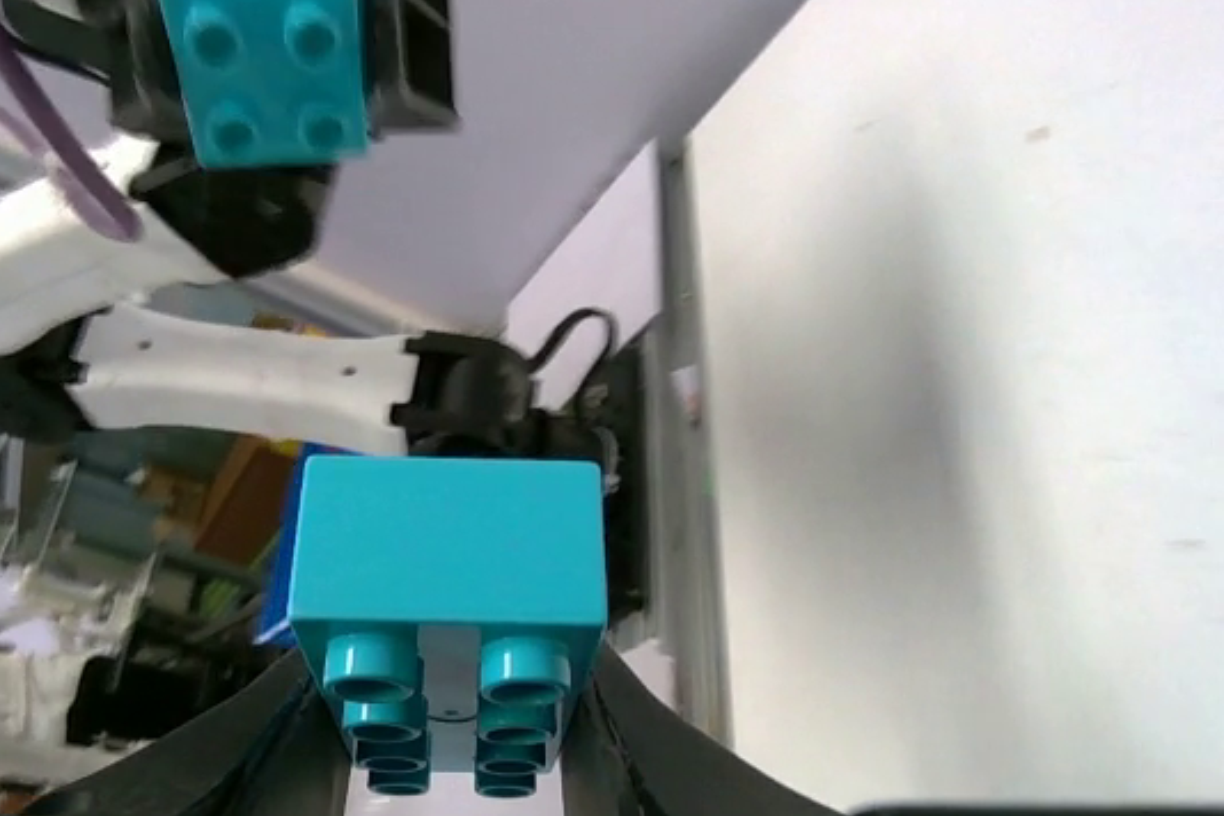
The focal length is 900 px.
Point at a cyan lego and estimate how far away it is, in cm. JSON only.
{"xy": [445, 576], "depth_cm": 9.4}
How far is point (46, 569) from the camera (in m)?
3.139
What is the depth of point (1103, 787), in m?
0.273
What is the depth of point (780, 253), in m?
0.516
